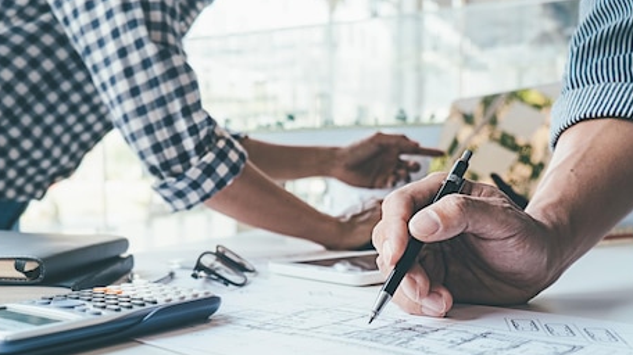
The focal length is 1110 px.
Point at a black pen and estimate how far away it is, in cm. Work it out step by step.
Pixel: (414, 241)
Edges: (369, 323), (469, 151)
Span in pixels = sqrt((469 - 369)**2 + (323 - 151)**2) = 199 px
Actual span ~ 12.9 cm
Depth = focal length * actual span / span in pixels = 1110 * 12.9 / 199 = 72.0 cm
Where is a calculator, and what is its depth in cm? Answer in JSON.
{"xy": [67, 321], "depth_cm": 64.8}
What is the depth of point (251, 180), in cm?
109.8
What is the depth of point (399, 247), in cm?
72.2
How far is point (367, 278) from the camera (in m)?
0.877
